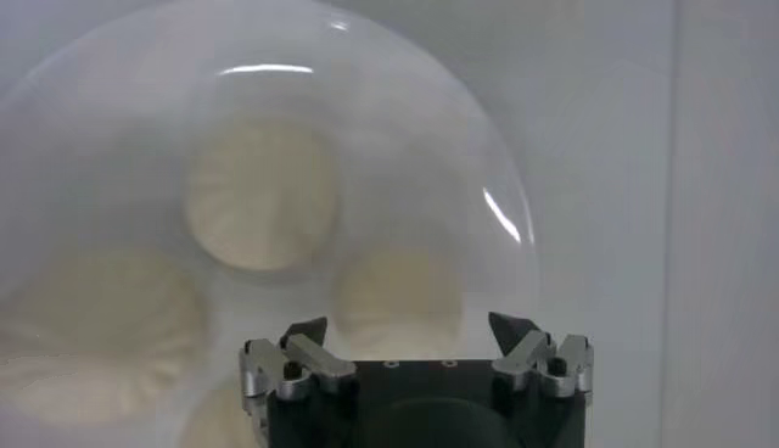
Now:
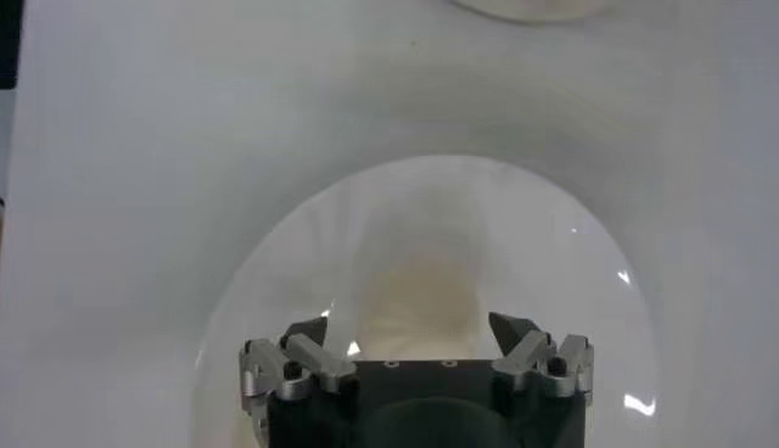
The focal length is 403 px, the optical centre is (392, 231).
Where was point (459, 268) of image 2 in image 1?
[309, 137]
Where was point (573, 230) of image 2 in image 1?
[437, 100]
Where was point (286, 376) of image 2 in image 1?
on the gripper
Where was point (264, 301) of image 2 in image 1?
[45, 156]
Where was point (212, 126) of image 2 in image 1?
out of view
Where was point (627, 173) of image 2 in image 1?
[499, 56]
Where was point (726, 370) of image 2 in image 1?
[602, 266]
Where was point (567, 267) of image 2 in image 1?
[433, 142]
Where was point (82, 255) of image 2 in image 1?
out of view
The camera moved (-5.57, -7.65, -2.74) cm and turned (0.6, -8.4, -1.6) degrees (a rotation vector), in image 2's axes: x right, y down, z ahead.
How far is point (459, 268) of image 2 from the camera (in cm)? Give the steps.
Same point in image 1: (309, 137)
Lens distortion: small
Corrected for the turn = (309, 137) rotated by (-0.6, 8.4, 1.6) degrees = (372, 142)
Parallax in y = 142 − 268 = -126 px
Pixels from centre = 142 − 231 = -89 px
Depth = (focal length × move down − pixels from centre × move ahead) / parallax = (403 × (-7.65) − (-89) × (-2.74)) / (-126) = (-3082.95 − 243.86) / (-126) = -3326.81 / (-126) = 26.4 cm
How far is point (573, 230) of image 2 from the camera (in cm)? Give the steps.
Same point in image 1: (437, 100)
Lens distortion: small
Corrected for the turn = (437, 100) rotated by (-0.6, 8.4, 1.6) degrees = (502, 103)
Parallax in y = 103 − 230 = -127 px
Pixels from centre = 103 − 231 = -128 px
Depth = (focal length × move down − pixels from centre × move ahead) / parallax = (403 × (-7.65) − (-128) × (-2.74)) / (-127) = (-3082.95 − 350.72) / (-127) = -3433.67 / (-127) = 27.0 cm
